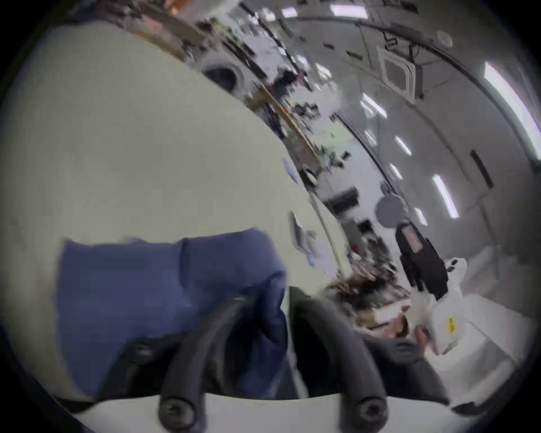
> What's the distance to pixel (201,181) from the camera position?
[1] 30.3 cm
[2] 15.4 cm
1
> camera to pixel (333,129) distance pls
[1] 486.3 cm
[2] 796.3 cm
1
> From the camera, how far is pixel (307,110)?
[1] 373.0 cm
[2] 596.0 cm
1
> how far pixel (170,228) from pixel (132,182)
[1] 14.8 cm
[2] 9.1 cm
2
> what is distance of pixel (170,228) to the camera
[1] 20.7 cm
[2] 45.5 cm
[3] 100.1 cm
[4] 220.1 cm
1
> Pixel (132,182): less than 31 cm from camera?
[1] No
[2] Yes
2
